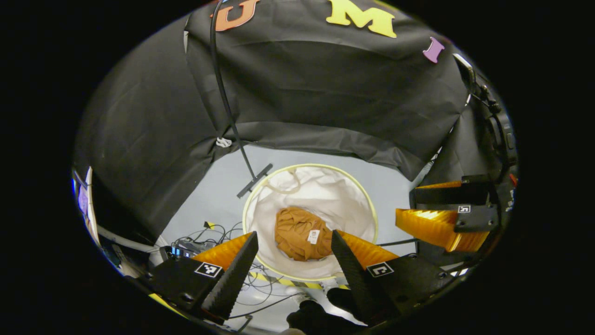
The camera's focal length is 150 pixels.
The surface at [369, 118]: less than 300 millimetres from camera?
no
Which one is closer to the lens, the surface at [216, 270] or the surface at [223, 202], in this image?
the surface at [216, 270]
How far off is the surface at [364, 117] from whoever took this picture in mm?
about 755 millimetres
